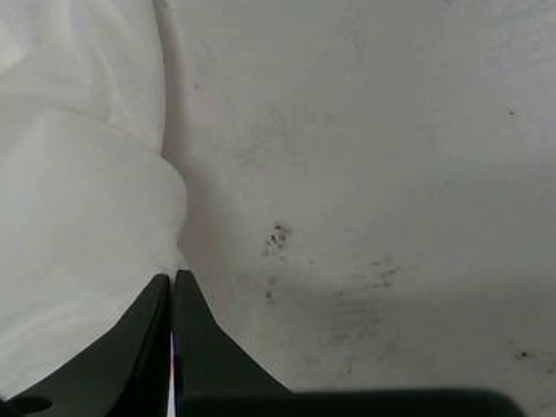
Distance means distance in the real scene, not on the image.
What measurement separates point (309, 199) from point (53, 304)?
0.097 m

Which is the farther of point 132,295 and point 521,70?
point 132,295

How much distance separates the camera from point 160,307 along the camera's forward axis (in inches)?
4.73

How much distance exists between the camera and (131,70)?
18.5cm

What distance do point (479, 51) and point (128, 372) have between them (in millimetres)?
105

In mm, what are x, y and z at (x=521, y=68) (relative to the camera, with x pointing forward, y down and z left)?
(139, -30, -52)

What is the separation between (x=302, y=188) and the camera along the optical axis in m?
0.171

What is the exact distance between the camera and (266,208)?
0.177 meters

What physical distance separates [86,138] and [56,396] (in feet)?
0.422

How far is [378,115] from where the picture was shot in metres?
0.156

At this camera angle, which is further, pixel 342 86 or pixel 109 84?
pixel 109 84

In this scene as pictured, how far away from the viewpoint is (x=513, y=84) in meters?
0.140

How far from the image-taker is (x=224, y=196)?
0.185m

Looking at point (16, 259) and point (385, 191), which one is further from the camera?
point (16, 259)

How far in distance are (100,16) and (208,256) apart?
0.274 feet

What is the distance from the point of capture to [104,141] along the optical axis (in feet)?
0.618

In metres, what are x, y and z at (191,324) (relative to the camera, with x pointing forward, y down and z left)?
(0.107, 0.021, 0.015)

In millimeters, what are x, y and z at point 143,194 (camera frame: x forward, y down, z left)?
(187, -4, 42)

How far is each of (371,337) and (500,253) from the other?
0.041 m

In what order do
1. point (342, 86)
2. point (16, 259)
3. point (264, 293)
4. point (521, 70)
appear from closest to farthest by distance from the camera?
point (521, 70)
point (342, 86)
point (264, 293)
point (16, 259)

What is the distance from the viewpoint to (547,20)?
135 mm

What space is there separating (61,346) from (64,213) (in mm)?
46

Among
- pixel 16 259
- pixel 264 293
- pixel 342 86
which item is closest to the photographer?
pixel 342 86
